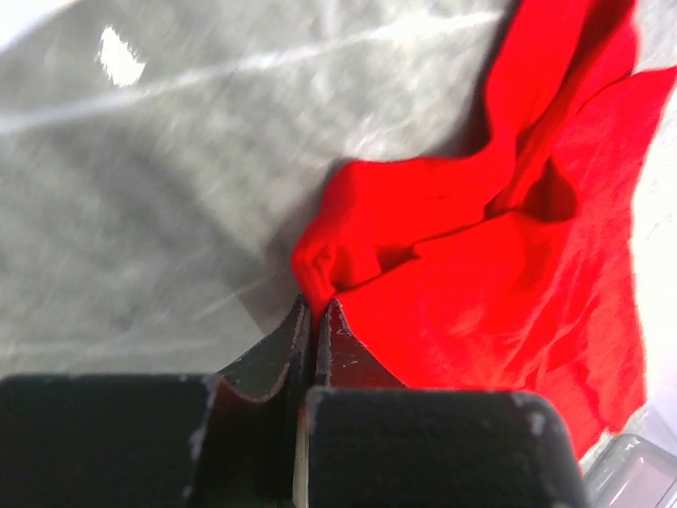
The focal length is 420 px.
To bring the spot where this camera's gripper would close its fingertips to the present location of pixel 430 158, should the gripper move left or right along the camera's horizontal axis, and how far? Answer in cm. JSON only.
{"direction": "right", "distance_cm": 4.6}

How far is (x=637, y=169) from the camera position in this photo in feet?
0.89

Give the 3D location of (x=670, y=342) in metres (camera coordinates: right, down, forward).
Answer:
(0.445, 0.114, 0.546)

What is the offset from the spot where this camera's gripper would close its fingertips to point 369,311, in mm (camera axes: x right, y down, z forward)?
(19, 5, 20)

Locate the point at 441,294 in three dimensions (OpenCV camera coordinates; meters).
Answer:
(0.050, 0.018, 0.196)

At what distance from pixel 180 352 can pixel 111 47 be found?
10.3 cm

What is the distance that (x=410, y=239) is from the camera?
0.18 meters

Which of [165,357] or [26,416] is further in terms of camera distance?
[165,357]

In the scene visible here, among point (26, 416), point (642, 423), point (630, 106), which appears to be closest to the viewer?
point (26, 416)

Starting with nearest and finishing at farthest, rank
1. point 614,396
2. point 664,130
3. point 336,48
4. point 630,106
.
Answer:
point 336,48 → point 630,106 → point 664,130 → point 614,396

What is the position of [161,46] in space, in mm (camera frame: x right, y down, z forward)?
(-49, -58, 114)

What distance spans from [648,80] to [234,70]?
9.16 inches

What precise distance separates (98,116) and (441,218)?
0.14 m

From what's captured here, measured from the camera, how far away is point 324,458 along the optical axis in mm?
30

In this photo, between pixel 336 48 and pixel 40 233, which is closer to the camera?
pixel 40 233

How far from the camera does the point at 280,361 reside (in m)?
0.09

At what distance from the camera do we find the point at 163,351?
0.15m

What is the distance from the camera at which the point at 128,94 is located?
0.375ft

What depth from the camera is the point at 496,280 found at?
215 millimetres

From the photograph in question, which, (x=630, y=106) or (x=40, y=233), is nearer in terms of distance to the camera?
(x=40, y=233)

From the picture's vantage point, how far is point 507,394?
0.03 metres

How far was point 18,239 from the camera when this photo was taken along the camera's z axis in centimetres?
11.4

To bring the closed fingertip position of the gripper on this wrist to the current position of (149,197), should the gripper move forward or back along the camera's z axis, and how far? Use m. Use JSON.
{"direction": "back", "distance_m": 0.021}

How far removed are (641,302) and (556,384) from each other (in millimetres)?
158

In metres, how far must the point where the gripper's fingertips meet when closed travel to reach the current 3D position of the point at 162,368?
0.06

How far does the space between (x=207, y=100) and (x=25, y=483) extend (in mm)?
117

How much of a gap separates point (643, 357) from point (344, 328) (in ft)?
1.58
